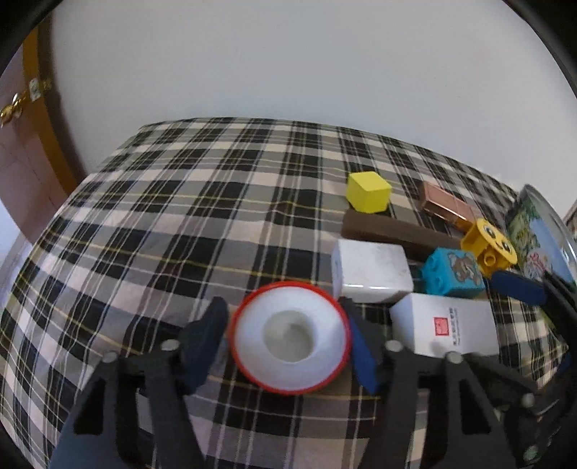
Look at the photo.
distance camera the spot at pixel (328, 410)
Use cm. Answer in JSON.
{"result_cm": 9.0}

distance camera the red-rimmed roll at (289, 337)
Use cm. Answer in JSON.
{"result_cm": 10.0}

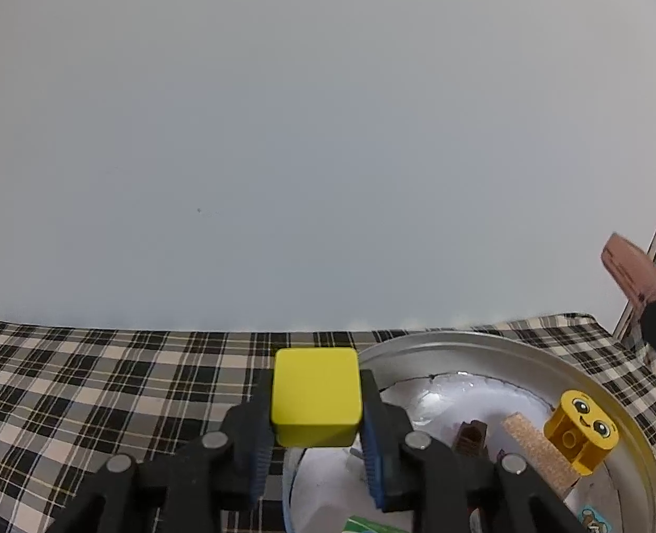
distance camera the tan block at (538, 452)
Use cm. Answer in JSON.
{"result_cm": 15.2}

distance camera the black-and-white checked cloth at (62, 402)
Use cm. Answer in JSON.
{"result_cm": 20.3}

